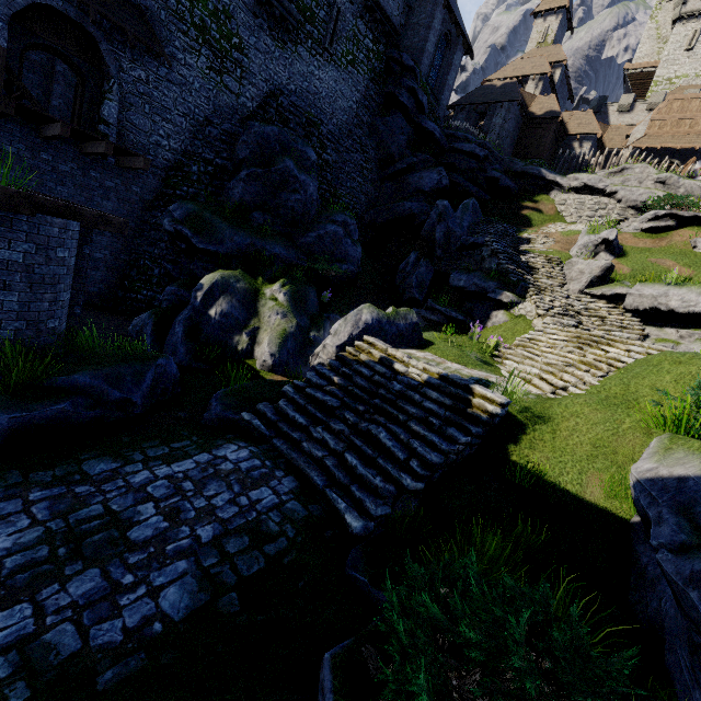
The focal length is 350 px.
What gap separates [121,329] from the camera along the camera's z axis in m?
13.1

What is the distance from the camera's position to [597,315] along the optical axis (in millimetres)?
14023

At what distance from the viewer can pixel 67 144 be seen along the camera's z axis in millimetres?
13242

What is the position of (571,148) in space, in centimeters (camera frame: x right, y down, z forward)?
(2168, -1986, 3444)

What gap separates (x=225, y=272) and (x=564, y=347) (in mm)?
11592

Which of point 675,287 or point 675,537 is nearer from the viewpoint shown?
point 675,537

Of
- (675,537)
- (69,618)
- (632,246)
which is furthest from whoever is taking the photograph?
(632,246)

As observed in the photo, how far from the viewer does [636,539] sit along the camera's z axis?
5.30 metres

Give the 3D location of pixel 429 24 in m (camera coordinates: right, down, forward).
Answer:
(5.65, -23.17, 24.92)

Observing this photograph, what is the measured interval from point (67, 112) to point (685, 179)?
37008mm

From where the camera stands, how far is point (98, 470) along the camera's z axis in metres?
5.27

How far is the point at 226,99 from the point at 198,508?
19.0 m

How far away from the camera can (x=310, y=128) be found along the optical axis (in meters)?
20.3

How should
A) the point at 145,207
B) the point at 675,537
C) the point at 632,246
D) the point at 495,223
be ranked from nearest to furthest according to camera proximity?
the point at 675,537 < the point at 145,207 < the point at 632,246 < the point at 495,223

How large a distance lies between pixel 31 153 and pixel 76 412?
12478 mm

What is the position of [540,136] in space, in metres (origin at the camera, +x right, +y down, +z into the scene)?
(18.06, -20.35, 33.31)

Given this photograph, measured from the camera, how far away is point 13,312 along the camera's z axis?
21.7ft

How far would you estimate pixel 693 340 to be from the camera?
38.4ft

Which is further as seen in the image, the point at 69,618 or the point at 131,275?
the point at 131,275

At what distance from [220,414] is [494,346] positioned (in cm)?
914

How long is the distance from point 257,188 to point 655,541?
17.3 m

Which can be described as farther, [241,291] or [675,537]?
[241,291]

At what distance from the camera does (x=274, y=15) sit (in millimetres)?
16906
